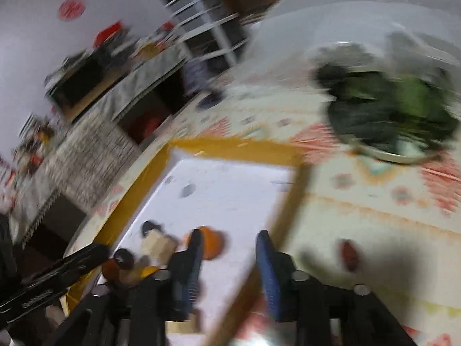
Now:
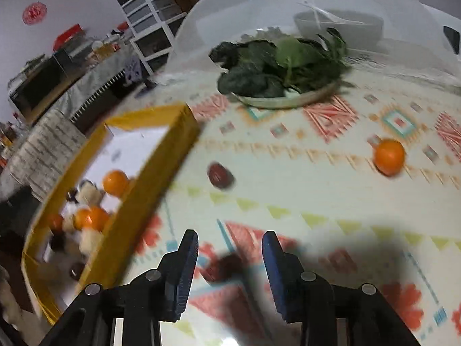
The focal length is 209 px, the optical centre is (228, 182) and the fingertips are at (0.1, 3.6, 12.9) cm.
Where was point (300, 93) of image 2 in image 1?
[423, 151]
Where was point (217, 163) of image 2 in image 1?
[348, 241]
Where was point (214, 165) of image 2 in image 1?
[346, 244]
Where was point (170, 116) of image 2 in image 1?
[273, 157]
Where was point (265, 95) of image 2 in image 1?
[388, 146]
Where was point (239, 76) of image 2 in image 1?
[367, 120]
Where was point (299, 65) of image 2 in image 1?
[424, 117]
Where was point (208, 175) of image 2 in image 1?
[340, 255]
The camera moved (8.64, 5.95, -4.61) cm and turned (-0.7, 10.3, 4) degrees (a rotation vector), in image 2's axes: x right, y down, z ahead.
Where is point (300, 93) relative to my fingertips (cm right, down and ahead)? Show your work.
Match in image 1: (423, 151)
Lens distortion: too large to triangulate
Depth ≈ 23.5 cm
Right of the camera ≈ 9.1 cm
Down from the camera ≈ -11.2 cm
From the fingertips = (right, down, depth) − fingertips = (9.1, -11.2, 23.5) − (0.1, 3.6, 12.9) = (9.0, -14.8, 10.6) cm
Between the fingers? no
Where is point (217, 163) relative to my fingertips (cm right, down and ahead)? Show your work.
Match in image 1: (348, 241)
Lens distortion: too large to triangulate
Depth ≈ 20.5 cm
Right of the camera = (x − centre x) × depth ÷ focal length = (217 − 228) × 20.5 ÷ 209 = -1.1 cm
Down from the camera = (y − centre y) × depth ÷ focal length = (163 − 182) × 20.5 ÷ 209 = -1.9 cm
From the fingertips = (right, down, depth) − fingertips = (-1.1, -1.9, 20.5) − (0.1, 3.6, 12.9) = (-1.2, -5.5, 7.6) cm
Between the fingers? no
